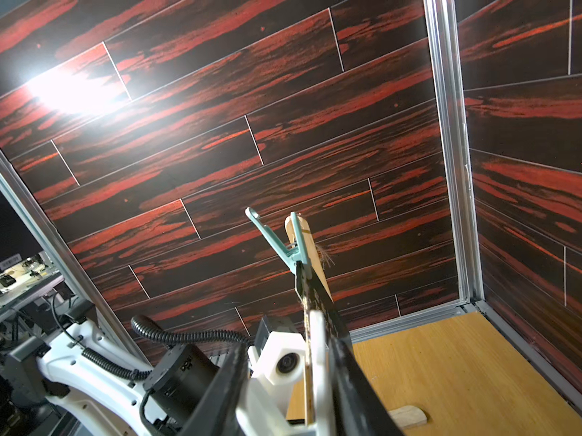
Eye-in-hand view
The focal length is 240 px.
point [464, 231] z-depth: 627 mm.
point [480, 109] camera depth: 475 mm.
depth reading for point [489, 113]: 457 mm.
point [476, 169] camera distance: 543 mm.
